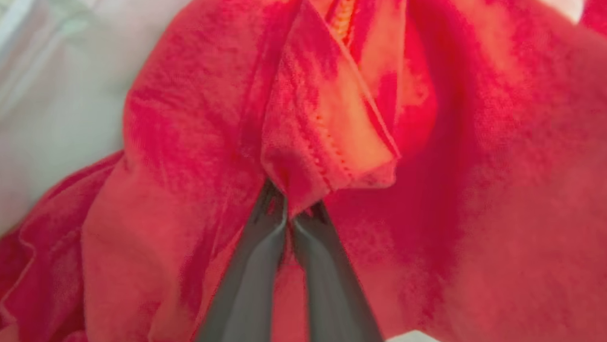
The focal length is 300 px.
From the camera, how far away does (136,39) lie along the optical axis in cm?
8.5

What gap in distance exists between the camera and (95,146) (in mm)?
93

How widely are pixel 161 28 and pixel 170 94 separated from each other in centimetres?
2.2

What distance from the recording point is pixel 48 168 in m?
0.079

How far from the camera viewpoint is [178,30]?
9.5 cm

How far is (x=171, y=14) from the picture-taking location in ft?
0.304

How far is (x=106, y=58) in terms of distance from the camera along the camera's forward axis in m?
0.079

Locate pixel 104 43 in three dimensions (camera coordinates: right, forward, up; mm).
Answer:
(-56, 76, 36)

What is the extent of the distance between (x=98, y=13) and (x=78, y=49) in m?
0.011

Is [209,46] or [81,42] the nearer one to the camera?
[81,42]

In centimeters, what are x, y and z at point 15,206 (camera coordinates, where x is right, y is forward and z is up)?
(-8.0, 7.4, -1.0)

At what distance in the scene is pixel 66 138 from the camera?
0.080 meters

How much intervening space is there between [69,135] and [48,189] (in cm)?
2.0

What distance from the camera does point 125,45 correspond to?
0.270ft

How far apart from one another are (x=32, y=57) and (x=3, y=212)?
0.043 meters

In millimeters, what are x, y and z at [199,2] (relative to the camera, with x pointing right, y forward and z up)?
(-35, 93, 56)

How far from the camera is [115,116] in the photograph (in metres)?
0.096

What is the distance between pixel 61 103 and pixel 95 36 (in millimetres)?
20

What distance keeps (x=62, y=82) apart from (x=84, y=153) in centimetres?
2.8

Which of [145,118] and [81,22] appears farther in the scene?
[145,118]

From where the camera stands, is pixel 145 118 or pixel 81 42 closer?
pixel 81 42
